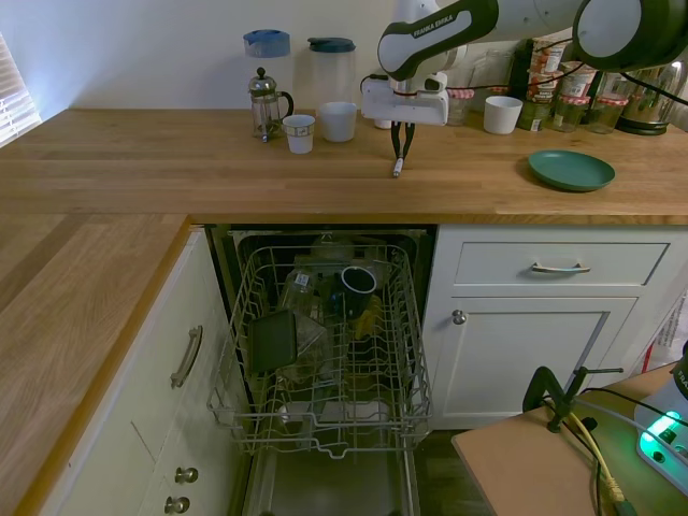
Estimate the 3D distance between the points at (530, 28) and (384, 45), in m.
0.26
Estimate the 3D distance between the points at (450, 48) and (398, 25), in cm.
11.8
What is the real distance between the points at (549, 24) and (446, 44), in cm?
15.1
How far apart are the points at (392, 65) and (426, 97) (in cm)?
18.0
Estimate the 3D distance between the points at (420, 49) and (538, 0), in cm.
19.5
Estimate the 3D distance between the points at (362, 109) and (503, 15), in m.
0.42
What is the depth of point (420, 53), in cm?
72.4
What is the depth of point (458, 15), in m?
0.65
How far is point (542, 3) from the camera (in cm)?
58.0
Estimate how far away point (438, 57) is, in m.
0.78
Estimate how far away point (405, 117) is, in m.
0.97
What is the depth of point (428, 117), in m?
0.96
